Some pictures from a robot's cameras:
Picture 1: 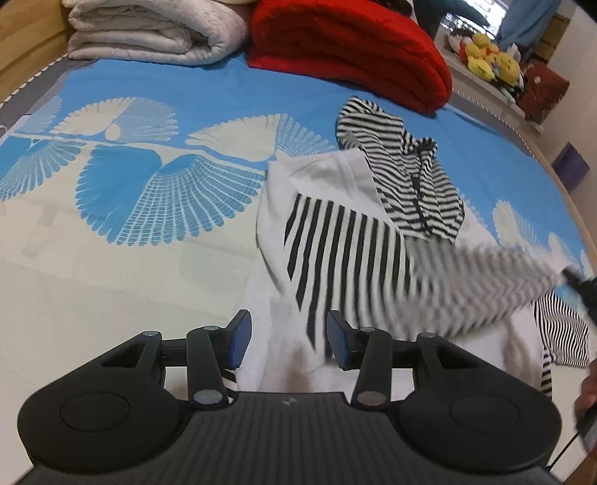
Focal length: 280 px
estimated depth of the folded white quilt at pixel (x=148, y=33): 0.46 m.
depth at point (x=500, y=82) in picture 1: 0.95 m.
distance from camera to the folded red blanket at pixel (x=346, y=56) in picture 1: 0.55 m.
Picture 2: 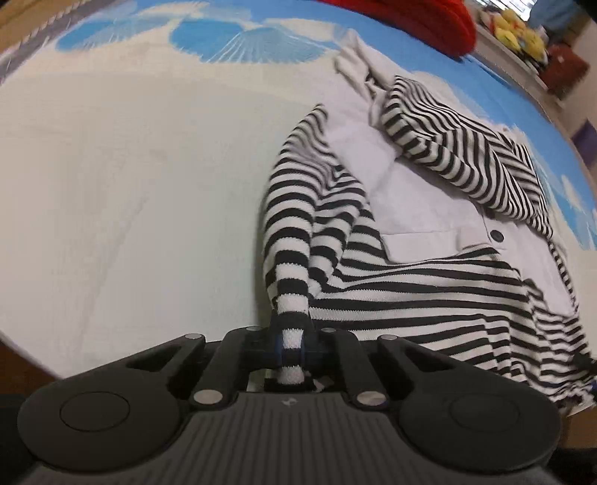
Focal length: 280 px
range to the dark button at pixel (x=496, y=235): 0.27 m.
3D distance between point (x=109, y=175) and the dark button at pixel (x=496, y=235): 0.42 m.
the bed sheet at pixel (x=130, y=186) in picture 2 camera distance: 0.21 m.
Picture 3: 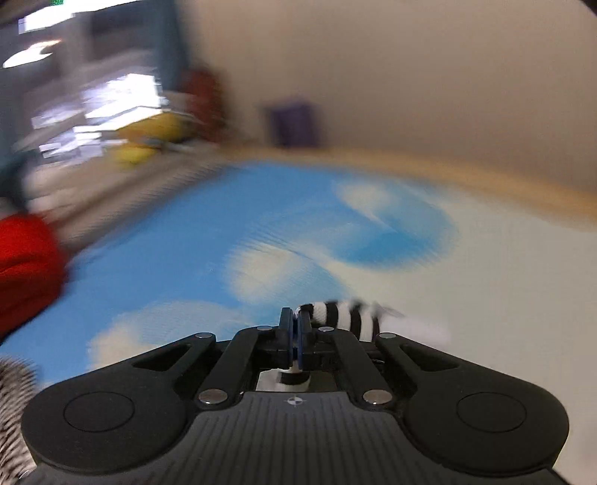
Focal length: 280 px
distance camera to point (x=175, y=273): 0.50 m.
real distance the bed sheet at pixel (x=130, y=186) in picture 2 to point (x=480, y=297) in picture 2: 0.33 m.
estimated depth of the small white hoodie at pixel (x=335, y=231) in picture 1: 0.34 m.
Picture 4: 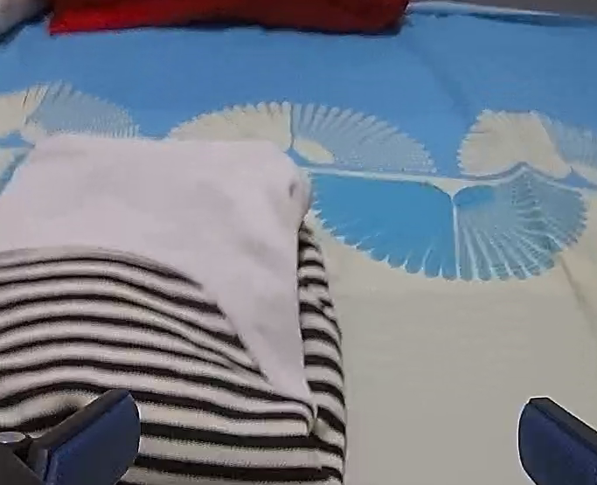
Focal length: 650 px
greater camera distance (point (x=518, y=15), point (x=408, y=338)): Point (x=518, y=15).
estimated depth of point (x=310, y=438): 0.30 m.
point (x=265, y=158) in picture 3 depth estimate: 1.06 m.
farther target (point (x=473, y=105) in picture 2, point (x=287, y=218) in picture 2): Point (x=473, y=105) in picture 2.
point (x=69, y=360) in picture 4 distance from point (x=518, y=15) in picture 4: 1.04 m.
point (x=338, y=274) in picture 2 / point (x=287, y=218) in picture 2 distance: 0.05 m.
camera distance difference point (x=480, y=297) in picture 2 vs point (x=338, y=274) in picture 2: 0.03 m.
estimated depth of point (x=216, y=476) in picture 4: 0.29 m.
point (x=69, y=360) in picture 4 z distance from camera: 0.29 m.
